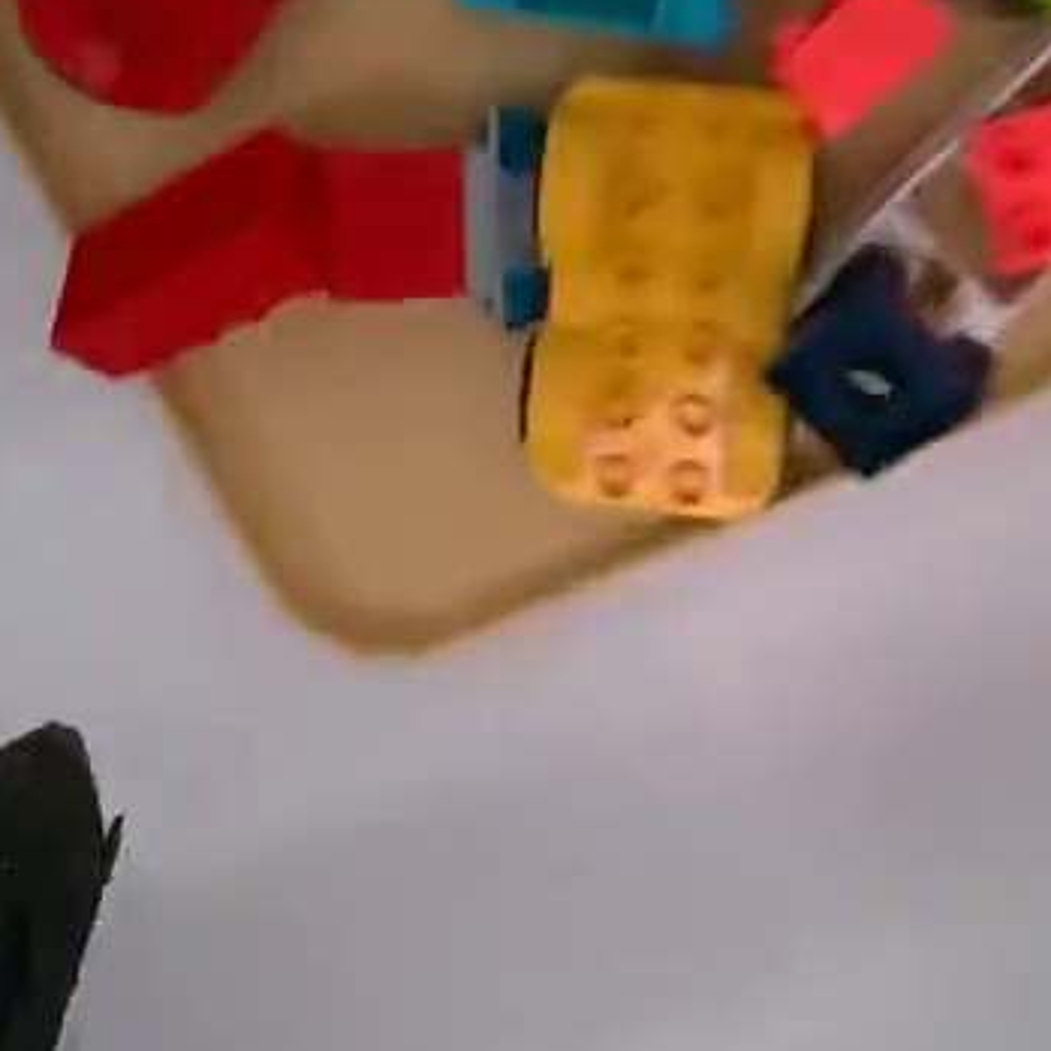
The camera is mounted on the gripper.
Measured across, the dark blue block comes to 3.6 cm.
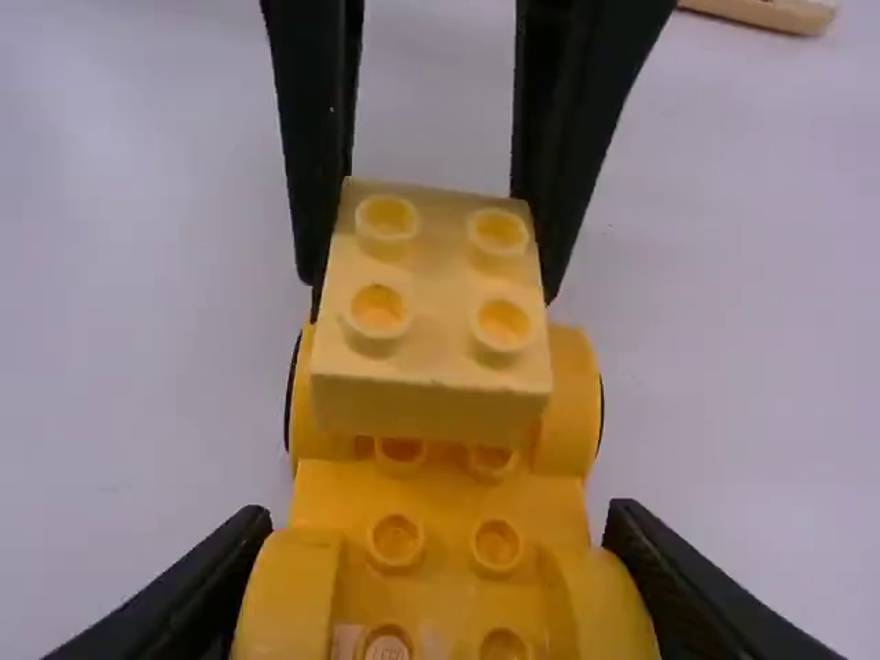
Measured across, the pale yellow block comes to 3.2 cm.
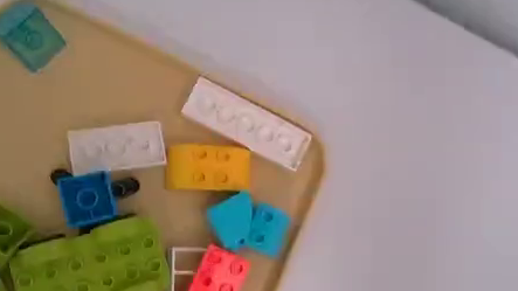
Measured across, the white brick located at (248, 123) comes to 3.2 cm.
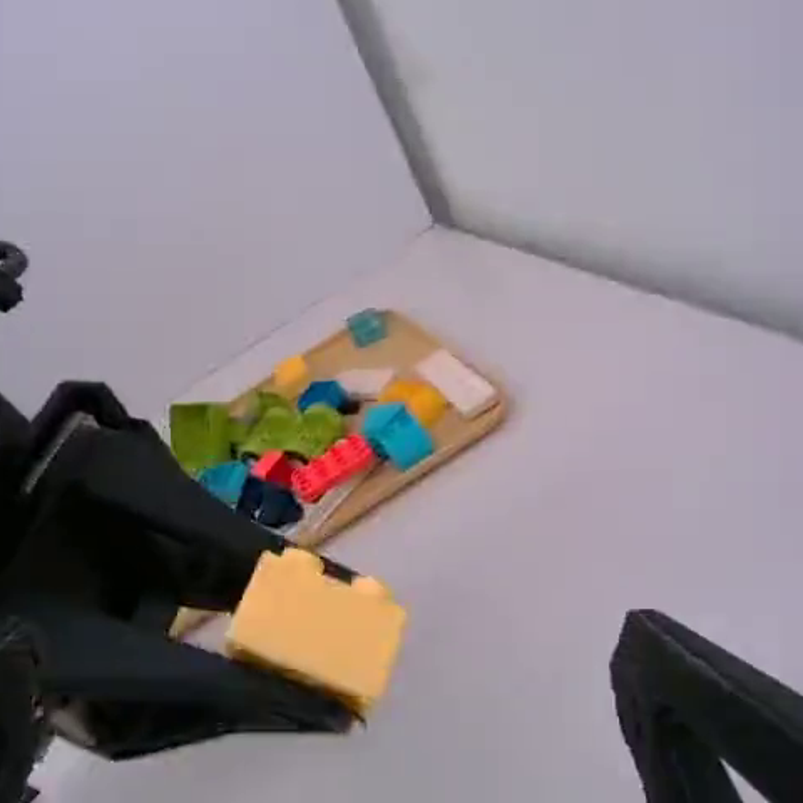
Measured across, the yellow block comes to 2.1 cm.
